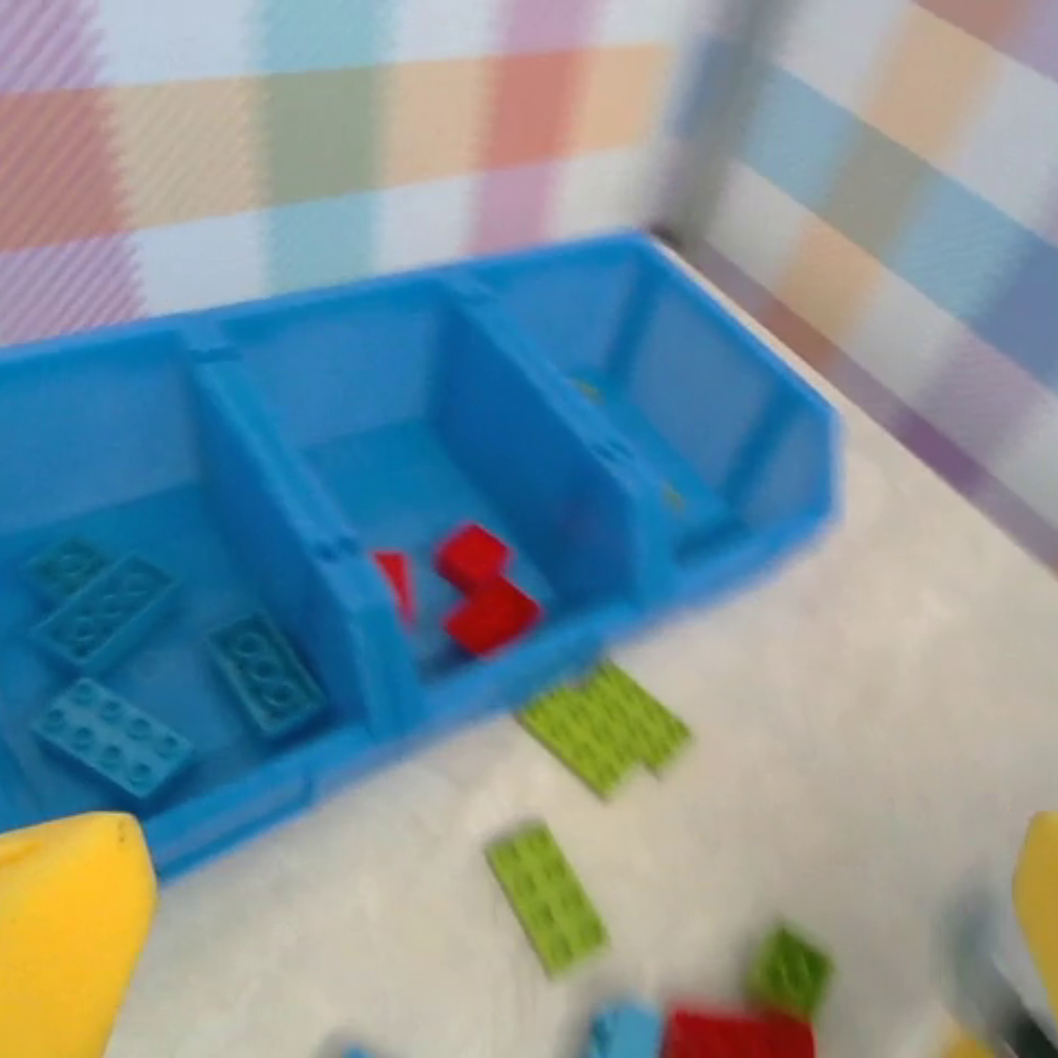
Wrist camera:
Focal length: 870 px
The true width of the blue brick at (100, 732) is 0.033 m.
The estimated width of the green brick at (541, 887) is 0.032 m.
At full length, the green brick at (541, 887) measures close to 0.063 m.
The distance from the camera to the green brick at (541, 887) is 0.398 m.
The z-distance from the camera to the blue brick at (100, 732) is 0.383 m.
